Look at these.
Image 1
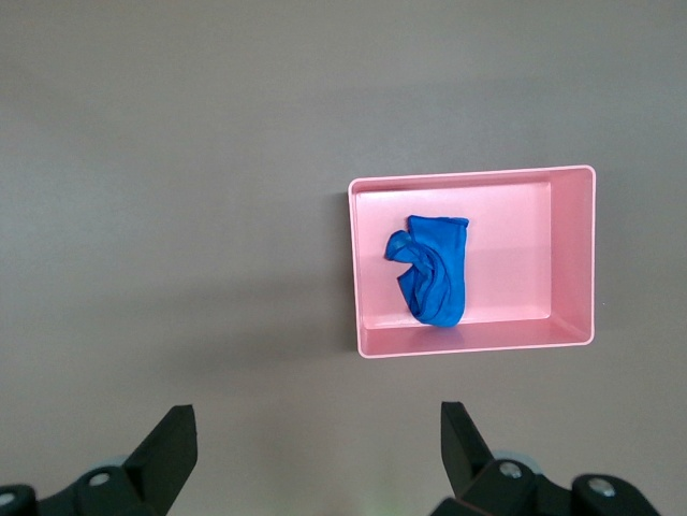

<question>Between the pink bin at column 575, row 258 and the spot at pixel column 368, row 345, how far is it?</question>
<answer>12.6 inches</answer>
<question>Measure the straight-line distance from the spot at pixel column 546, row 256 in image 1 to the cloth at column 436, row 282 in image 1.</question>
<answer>7.2 inches</answer>
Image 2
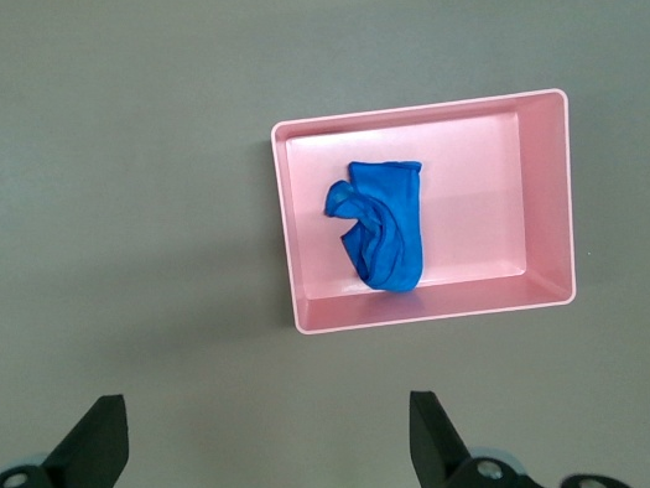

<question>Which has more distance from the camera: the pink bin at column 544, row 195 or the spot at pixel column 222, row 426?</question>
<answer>The spot at pixel column 222, row 426</answer>
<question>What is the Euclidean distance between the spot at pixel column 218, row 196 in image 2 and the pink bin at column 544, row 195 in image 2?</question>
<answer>15.9 inches</answer>
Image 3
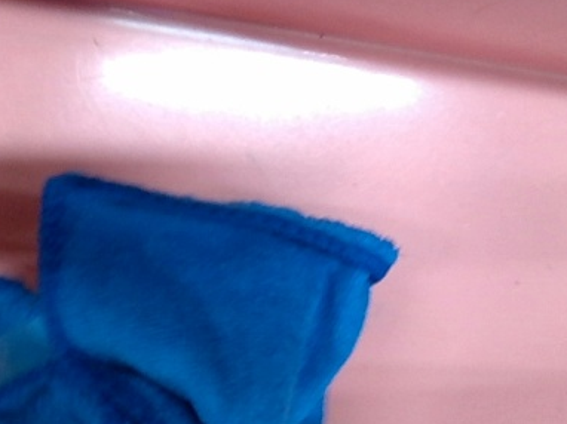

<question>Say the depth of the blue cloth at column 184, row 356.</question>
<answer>5.0 inches</answer>
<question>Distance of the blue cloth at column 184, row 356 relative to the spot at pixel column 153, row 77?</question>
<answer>3.3 inches</answer>
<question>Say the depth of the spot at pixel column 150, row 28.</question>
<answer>6.5 inches</answer>
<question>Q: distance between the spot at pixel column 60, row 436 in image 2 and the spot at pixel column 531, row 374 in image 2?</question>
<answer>26.4 inches</answer>
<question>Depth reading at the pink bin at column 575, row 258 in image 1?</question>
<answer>23.0 inches</answer>
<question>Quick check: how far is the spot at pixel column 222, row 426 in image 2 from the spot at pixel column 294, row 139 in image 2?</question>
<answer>16.2 inches</answer>
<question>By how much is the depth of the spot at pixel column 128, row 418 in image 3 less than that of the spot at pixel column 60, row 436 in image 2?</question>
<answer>21.7 inches</answer>
